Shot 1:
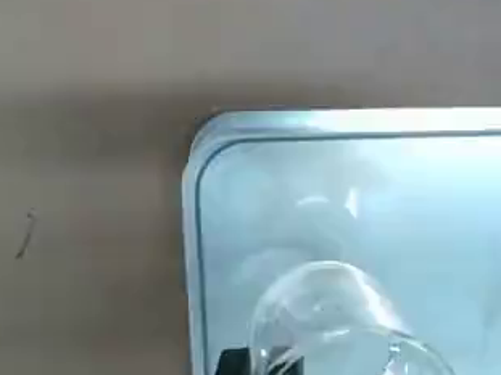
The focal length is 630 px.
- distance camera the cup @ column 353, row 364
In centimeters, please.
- The cup @ column 353, row 364 has a depth from the camera of 20.2 centimetres.
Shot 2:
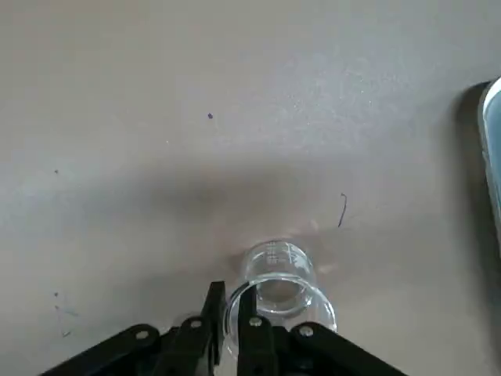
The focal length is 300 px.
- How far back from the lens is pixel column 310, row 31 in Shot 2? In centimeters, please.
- The camera sees pixel column 310, row 31 in Shot 2 at a depth of 17.1 centimetres.
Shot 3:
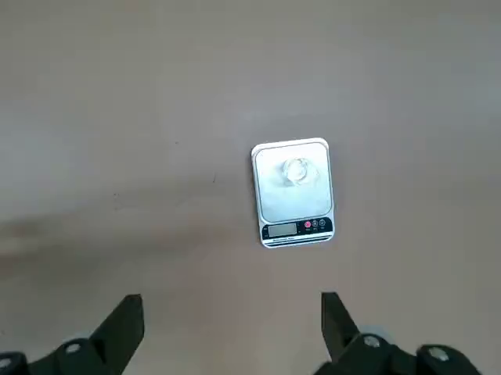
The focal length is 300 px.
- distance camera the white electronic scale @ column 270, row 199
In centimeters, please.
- The distance from the camera to the white electronic scale @ column 270, row 199 is 57.0 centimetres.
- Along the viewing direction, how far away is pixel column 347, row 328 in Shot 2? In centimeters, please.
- Measured from the camera, pixel column 347, row 328 in Shot 2 is 19.2 centimetres away.
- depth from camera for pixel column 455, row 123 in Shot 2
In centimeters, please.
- The depth of pixel column 455, row 123 in Shot 2 is 17.3 centimetres.
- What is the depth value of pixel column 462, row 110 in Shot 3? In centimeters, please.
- Pixel column 462, row 110 in Shot 3 appears at a camera distance of 60.0 centimetres.
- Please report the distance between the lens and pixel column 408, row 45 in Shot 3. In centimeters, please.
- From the look of it, pixel column 408, row 45 in Shot 3 is 57.8 centimetres from the camera.
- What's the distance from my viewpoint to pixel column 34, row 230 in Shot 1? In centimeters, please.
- The camera is separated from pixel column 34, row 230 in Shot 1 by 27.4 centimetres.
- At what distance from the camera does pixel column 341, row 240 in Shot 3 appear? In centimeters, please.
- Pixel column 341, row 240 in Shot 3 sits 62.1 centimetres from the camera.
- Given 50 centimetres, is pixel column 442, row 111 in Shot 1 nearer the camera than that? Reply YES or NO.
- YES.
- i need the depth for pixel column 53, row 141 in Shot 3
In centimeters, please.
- Pixel column 53, row 141 in Shot 3 lies at roughly 56.2 centimetres from the camera.
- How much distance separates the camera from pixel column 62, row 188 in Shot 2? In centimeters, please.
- Seen from the camera, pixel column 62, row 188 in Shot 2 lies at a depth of 18.9 centimetres.
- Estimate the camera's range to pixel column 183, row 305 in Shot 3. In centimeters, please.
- The distance from the camera to pixel column 183, row 305 in Shot 3 comes out to 61.8 centimetres.
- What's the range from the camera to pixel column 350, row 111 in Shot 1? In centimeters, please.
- Relative to the camera, pixel column 350, row 111 in Shot 1 sits at a depth of 23.3 centimetres.
